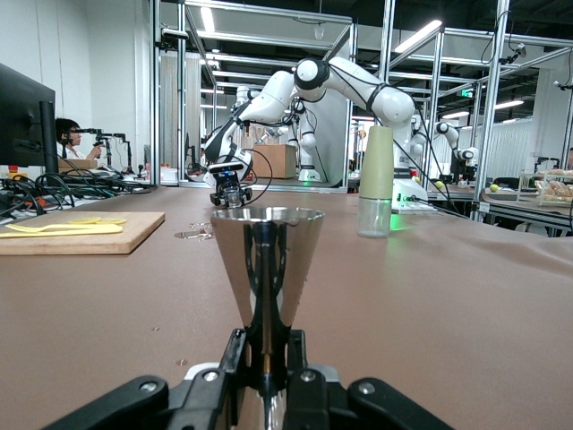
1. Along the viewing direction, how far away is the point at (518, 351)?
288 millimetres
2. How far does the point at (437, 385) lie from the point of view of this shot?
237 millimetres
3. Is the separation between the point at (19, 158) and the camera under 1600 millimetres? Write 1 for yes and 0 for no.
1
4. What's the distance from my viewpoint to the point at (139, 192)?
1474 millimetres
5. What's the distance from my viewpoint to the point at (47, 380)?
224 millimetres
